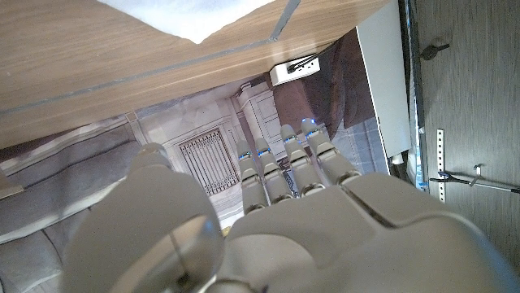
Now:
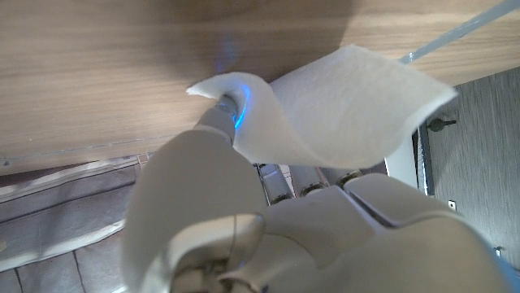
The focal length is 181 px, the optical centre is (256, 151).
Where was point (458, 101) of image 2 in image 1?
[452, 21]
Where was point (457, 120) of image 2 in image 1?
[450, 44]
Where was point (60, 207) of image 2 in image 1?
[65, 172]
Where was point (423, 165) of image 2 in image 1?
[415, 98]
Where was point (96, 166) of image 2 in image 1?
[87, 130]
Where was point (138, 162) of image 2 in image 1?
[127, 121]
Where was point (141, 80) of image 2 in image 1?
out of view
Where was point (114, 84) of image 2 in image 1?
out of view
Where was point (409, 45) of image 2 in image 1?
out of view
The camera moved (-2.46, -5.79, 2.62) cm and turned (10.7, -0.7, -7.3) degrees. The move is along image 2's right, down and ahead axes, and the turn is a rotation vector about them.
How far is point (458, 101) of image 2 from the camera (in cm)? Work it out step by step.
Match in image 1: (452, 21)
Lens distortion: small, but non-square pixels can throw off triangulation
Estimated depth: about 125.6 cm
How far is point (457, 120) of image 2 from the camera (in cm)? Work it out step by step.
Match in image 1: (450, 44)
Lens distortion: small, but non-square pixels can throw off triangulation
Estimated depth: about 128.1 cm
